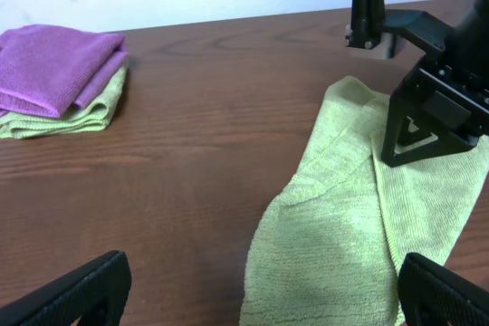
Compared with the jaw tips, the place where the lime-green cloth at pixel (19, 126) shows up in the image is higher.
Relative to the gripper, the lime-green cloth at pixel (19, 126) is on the left.
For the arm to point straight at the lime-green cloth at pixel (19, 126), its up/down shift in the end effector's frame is 3.0 cm down.
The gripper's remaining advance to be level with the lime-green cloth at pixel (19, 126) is 23.0 cm.
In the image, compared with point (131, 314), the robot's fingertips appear higher.
